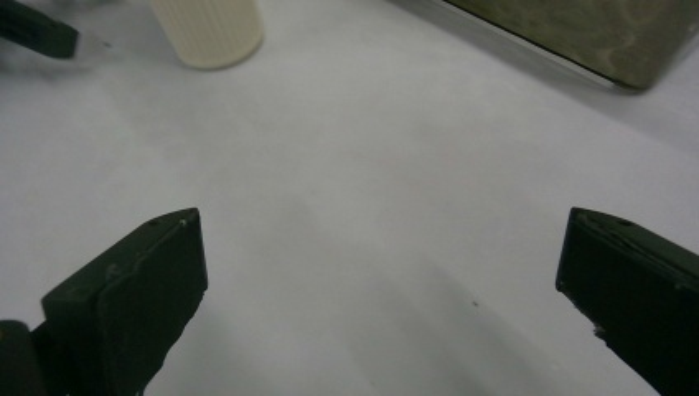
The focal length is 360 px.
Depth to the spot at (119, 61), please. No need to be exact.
Depth: 9 inches.
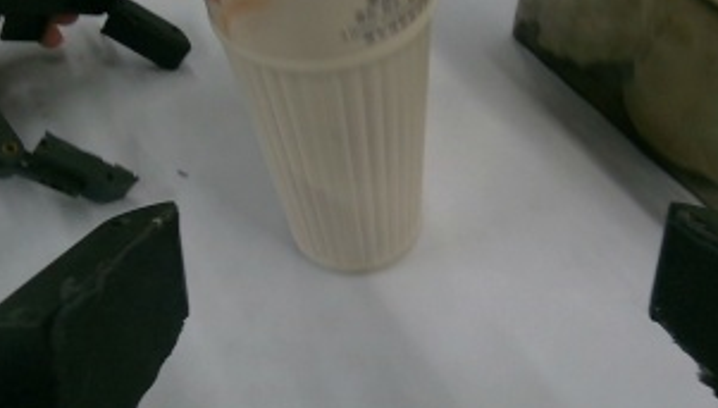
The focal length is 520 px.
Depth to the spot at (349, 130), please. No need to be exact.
Depth: 6 inches.
